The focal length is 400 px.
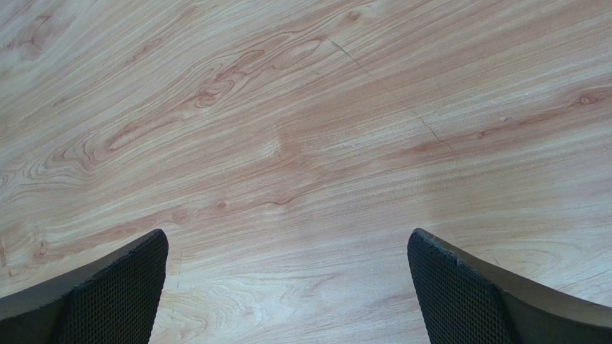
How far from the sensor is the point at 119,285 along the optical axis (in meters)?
0.103

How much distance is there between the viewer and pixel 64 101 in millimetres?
470

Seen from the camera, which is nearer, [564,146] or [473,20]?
[564,146]

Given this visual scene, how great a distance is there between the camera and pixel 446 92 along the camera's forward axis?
26.5 centimetres

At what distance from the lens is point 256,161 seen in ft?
1.080

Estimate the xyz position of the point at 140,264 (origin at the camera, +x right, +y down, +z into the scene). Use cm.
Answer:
(-5.0, 2.8, 11.8)

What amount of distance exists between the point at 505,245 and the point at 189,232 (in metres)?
0.250

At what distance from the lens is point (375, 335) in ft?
0.877

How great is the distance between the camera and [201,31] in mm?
375

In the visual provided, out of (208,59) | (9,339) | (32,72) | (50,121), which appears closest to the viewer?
(9,339)

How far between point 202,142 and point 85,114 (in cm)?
18.3

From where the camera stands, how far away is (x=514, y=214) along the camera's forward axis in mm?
238

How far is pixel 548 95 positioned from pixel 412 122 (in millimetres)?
78

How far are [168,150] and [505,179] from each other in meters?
0.286

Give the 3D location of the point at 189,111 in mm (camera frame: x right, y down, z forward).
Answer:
(-108, -56, 371)

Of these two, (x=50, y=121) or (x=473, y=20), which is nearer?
(x=473, y=20)

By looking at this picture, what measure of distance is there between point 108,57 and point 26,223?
234 mm

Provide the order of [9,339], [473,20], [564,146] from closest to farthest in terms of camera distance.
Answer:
1. [9,339]
2. [564,146]
3. [473,20]

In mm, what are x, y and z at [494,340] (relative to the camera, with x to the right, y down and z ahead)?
(41, 36, 86)

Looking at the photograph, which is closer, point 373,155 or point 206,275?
point 373,155

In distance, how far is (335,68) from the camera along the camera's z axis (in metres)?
0.305

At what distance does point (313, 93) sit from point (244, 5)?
0.112 m

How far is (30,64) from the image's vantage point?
51.6 centimetres
